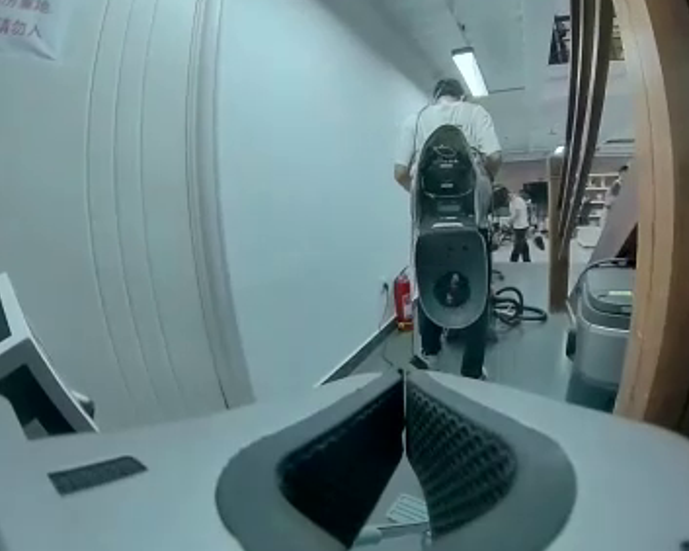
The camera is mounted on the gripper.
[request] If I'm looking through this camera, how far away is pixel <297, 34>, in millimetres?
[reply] ~1373 mm.
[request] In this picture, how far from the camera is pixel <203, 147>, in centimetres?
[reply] ~108.3 cm.
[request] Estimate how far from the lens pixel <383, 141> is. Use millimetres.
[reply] ~2288 mm.
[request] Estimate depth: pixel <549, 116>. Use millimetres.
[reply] ~4011 mm.
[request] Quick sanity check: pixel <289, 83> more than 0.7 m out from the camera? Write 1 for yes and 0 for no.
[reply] 1
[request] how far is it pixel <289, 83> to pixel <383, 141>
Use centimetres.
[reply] ~109.3 cm.
